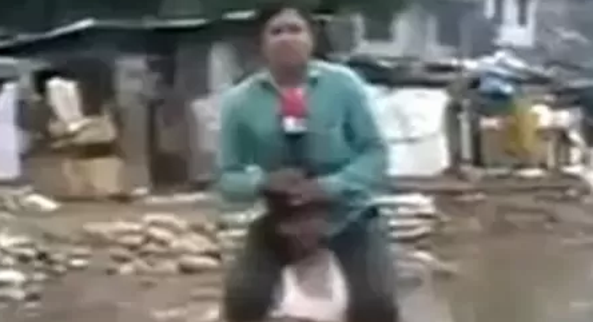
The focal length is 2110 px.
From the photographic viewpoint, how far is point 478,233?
26.4 metres

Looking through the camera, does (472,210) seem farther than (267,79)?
Yes

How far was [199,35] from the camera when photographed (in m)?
25.7

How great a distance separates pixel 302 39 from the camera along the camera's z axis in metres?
4.83

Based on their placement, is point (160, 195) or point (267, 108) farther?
point (160, 195)

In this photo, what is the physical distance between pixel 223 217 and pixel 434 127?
75.8ft

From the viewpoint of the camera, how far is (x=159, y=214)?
2126cm

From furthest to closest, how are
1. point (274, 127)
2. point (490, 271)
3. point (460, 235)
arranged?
point (460, 235) > point (490, 271) > point (274, 127)

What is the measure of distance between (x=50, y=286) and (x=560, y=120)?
15.2 metres

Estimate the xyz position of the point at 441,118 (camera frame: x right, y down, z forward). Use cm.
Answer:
(200, -59, 2897)

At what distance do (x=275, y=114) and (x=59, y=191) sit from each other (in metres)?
19.5

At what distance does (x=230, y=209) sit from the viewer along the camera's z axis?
493cm

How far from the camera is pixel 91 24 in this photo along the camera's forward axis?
2510 centimetres

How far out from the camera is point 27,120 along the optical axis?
24.9 m

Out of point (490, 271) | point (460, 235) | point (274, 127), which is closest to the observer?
point (274, 127)

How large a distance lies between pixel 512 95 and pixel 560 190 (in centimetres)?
197

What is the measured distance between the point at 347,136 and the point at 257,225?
0.95 feet

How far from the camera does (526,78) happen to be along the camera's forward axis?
3385cm

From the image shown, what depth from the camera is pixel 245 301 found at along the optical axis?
4.83 metres

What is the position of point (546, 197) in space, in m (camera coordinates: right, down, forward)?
(3.43, 0.49, 28.80)

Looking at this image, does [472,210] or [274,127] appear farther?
[472,210]

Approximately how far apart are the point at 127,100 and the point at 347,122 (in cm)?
2111

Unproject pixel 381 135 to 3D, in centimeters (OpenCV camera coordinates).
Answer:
(20, -6, 488)
